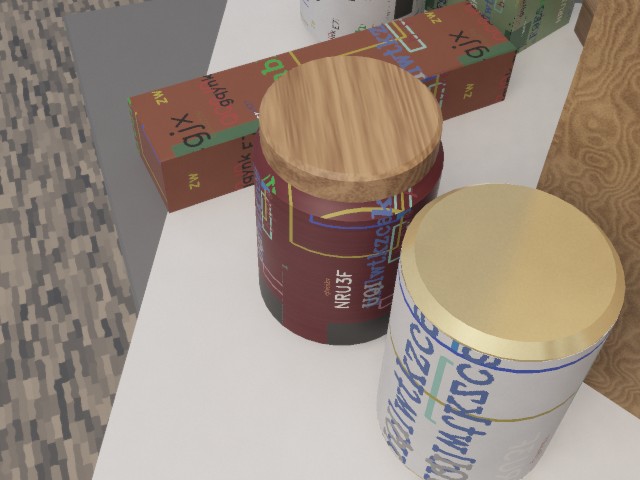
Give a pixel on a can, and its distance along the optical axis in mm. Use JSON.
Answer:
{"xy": [492, 329], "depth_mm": 254}

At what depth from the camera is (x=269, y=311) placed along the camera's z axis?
38.9 centimetres

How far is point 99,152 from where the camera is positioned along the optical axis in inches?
17.89

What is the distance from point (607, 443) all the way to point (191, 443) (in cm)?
17.5

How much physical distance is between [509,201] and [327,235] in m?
0.069

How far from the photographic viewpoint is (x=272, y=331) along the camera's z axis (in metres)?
0.382

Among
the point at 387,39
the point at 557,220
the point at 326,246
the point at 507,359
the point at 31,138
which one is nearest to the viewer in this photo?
the point at 507,359

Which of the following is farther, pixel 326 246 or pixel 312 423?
pixel 312 423

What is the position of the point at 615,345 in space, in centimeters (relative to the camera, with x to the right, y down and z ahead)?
(12.1, 4.3, 34.1)

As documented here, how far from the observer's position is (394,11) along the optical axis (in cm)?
48.5

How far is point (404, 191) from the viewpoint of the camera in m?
0.309

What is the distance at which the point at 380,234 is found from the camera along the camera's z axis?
0.313 metres

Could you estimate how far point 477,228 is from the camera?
280 millimetres

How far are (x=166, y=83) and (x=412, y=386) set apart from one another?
0.899ft

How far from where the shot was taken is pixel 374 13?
0.482 meters

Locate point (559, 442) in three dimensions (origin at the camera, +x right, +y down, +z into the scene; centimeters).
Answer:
(10.1, 8.6, 35.0)

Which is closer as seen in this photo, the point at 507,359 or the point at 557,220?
the point at 507,359

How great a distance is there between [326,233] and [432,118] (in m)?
0.059
